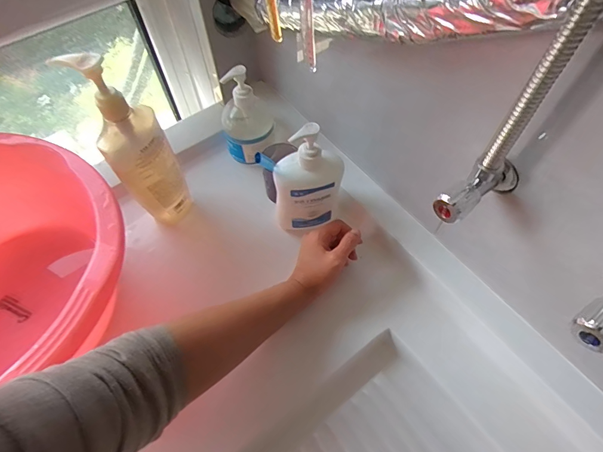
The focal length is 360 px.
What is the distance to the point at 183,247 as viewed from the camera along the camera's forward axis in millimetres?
630

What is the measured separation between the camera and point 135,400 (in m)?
0.29

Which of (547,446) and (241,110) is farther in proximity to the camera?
(241,110)

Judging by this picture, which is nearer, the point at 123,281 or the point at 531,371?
the point at 531,371

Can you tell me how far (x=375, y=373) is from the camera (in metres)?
0.49

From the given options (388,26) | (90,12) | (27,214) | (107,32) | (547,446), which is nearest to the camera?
(388,26)

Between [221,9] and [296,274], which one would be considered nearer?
[296,274]

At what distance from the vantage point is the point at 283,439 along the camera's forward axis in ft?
1.46

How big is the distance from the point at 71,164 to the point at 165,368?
30.8 centimetres

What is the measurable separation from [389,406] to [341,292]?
0.16m

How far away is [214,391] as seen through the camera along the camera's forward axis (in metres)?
0.45

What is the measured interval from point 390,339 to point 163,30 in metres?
0.68

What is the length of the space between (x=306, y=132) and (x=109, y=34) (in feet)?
1.77

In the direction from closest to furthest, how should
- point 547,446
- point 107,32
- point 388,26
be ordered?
point 388,26, point 547,446, point 107,32

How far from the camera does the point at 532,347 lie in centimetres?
45.8

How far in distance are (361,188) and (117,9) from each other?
1.780 feet

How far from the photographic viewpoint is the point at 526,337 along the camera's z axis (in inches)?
18.19

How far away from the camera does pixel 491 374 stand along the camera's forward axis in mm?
468

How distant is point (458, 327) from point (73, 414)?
436mm

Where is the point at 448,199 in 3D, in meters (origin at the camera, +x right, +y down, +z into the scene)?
(0.142, -0.026, 0.352)

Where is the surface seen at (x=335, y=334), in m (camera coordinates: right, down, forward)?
(0.046, 0.147, 0.493)

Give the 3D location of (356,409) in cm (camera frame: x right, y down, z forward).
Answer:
(7.1, 23.8, 47.1)

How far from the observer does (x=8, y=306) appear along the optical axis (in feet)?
1.63
